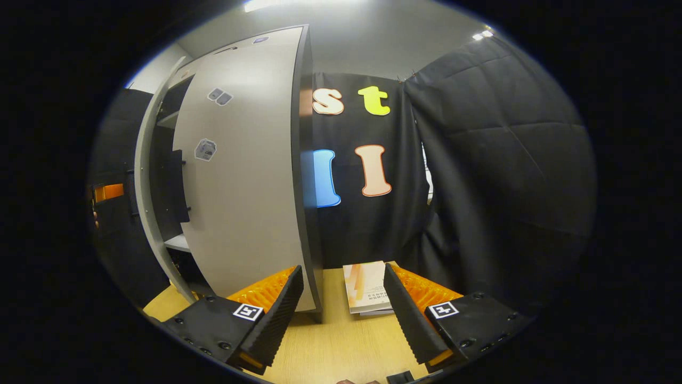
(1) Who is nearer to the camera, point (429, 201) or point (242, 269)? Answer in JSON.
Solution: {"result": "point (242, 269)"}
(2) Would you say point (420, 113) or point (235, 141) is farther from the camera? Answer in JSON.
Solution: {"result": "point (420, 113)"}
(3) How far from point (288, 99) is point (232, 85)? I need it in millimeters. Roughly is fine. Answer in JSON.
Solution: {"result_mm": 137}
